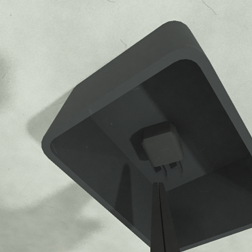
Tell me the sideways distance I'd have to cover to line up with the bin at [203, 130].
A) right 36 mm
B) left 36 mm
A)
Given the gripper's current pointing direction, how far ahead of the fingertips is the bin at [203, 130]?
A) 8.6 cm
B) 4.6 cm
B)
